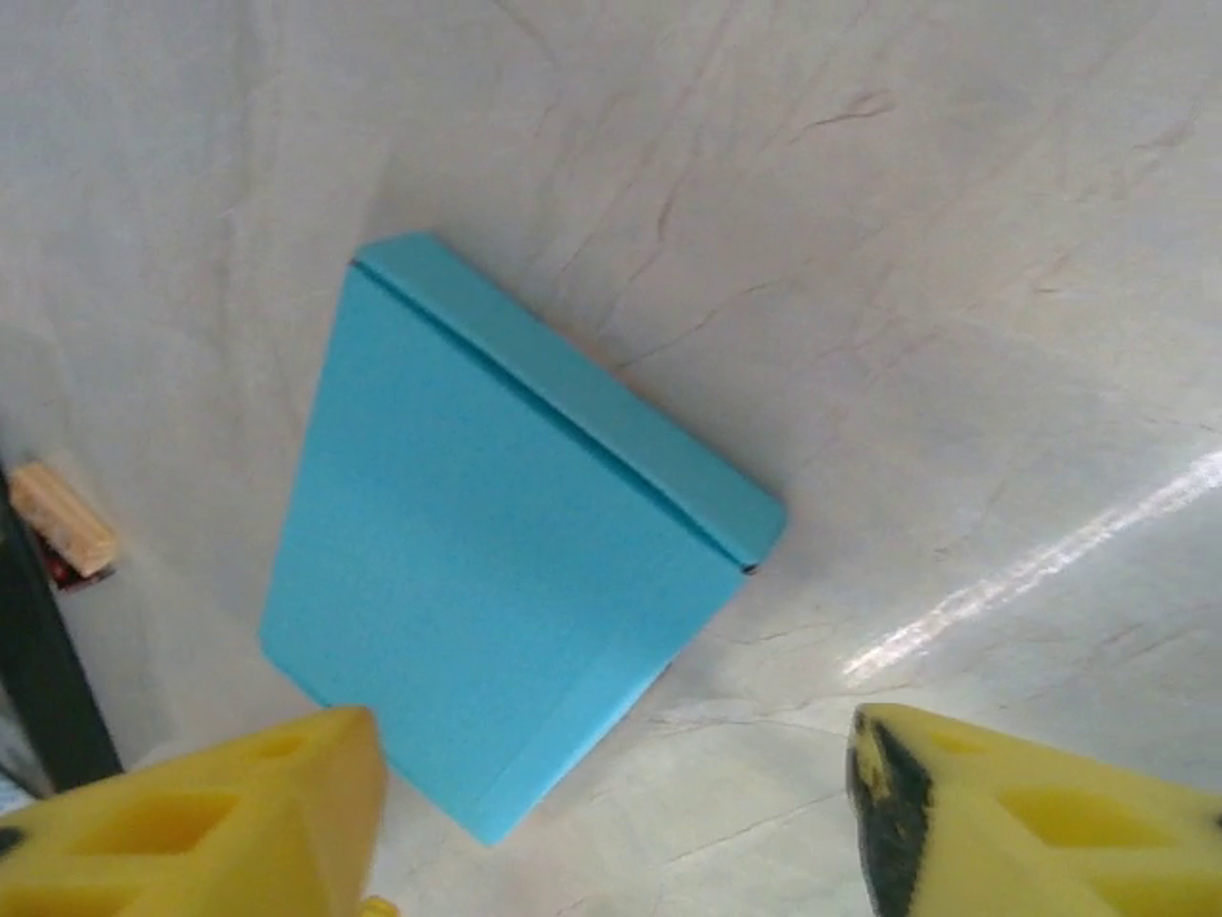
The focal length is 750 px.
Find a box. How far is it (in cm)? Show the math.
Pixel: (506, 612)
Endpoints: (310, 427), (650, 684)
Apparent span = sqrt((650 - 310)^2 + (684 - 427)^2) = 426 px
Actual span ≈ 12.6 cm
Distance from the camera = focal length * actual span / apparent span = 750 * 12.6 / 426 = 22.2 cm
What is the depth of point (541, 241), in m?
0.20
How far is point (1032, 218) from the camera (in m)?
0.15
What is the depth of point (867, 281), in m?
0.17
